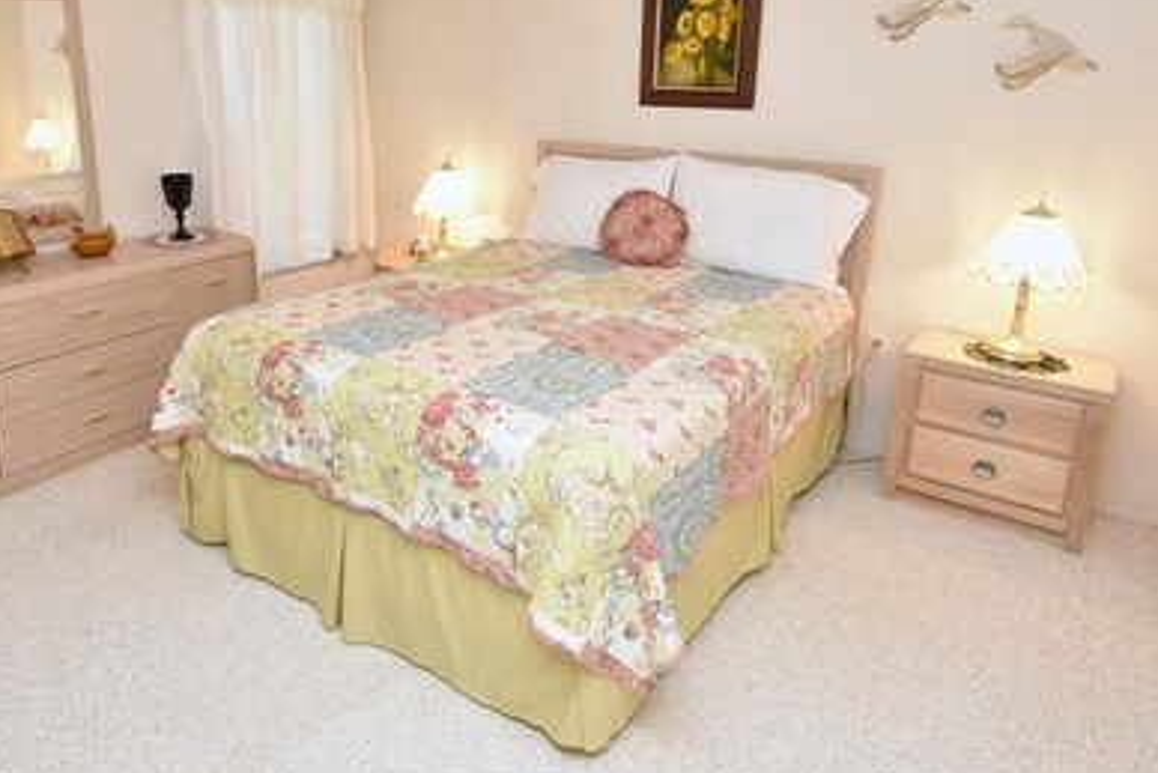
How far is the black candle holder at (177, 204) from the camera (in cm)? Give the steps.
Edge pixels: (177, 171), (178, 242)
True size ≈ 30.4 cm
Size in the image = sqrt((178 - 177)^2 + (242 - 171)^2) = 71 px
Focal length ≈ 840 px
Distance from the camera = focal length * true size / size in the image = 840 * 30.4 / 71 = 359.7 cm
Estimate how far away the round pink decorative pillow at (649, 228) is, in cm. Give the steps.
Edge pixels: (597, 233), (689, 233)
True size ≈ 36.1 cm
Size in the image = 689 - 597 = 92 px
Distance from the camera = focal length * true size / size in the image = 840 * 36.1 / 92 = 329.6 cm
